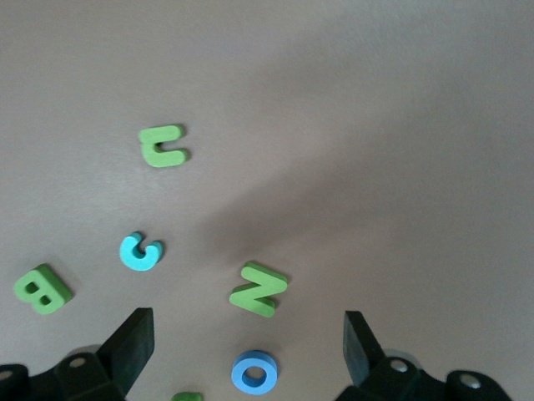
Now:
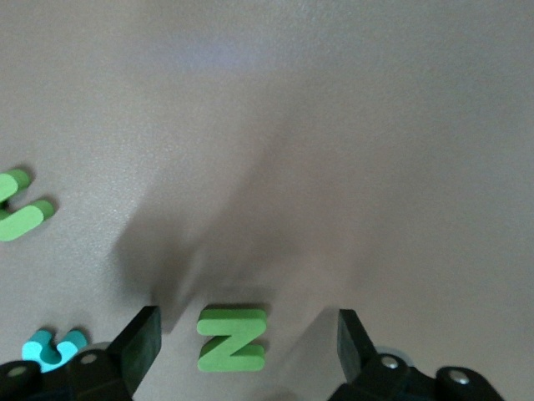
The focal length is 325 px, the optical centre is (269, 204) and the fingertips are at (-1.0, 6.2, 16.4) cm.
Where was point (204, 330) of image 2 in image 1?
[246, 275]
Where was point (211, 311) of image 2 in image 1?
[254, 264]
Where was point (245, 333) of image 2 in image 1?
[271, 287]
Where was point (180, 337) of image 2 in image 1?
[225, 275]
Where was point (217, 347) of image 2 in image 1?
[248, 289]
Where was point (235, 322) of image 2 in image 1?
[267, 277]
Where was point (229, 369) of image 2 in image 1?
[248, 308]
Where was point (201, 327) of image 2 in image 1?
[244, 272]
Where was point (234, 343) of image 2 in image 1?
[260, 291]
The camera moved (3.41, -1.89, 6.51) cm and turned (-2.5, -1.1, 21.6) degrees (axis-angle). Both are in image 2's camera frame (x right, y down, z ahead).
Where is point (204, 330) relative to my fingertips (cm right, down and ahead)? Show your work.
Match in image 1: (246, 275)
Lens distortion: small
Without the rotation = (246, 275) rotated by (2.5, 1.1, -21.6) degrees = (277, 263)
Parallax in x = 277 - 204 = 73 px
Pixels from centre = 277 - 269 = 8 px
Depth = (focal length × move right - pixels from centre × move ahead) / parallax = (325 × 3.41 - 8 × 6.51) / 73 = (1108.25 - 52.08) / 73 = 1056.17 / 73 = 14.5 cm
Right of the camera = (x - centre x) × depth / focal length = (204 - 269) × 14.5 / 325 = -2.9 cm
Down from the camera = (y - centre y) × depth / focal length = (330 - 204) × 14.5 / 325 = 5.6 cm
From the fingertips = (right, down, depth) - fingertips = (-2.9, 5.6, 14.5) - (-1.0, 6.2, 16.4) = (-1.9, -0.6, -1.9) cm
Between the fingers? yes
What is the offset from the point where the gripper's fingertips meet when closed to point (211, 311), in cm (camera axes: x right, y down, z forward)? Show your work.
Match in image 1: (254, 264)
Lens distortion: small
Without the rotation = (254, 264) rotated by (2.5, 1.1, -21.6) degrees = (281, 250)
Parallax in x = 281 - 211 = 70 px
Pixels from centre = 281 - 269 = 12 px
Depth = (focal length × move right - pixels from centre × move ahead) / parallax = (325 × 3.41 - 12 × 6.51) / 70 = (1108.25 - 78.12) / 70 = 1030.13 / 70 = 14.7 cm
Right of the camera = (x - centre x) × depth / focal length = (211 - 269) × 14.7 / 325 = -2.6 cm
Down from the camera = (y - centre y) × depth / focal length = (311 - 204) × 14.7 / 325 = 4.8 cm
From the fingertips = (right, down, depth) - fingertips = (-2.6, 4.8, 14.7) - (-1.0, 6.2, 16.4) = (-1.6, -1.4, -1.7) cm
Between the fingers? maybe
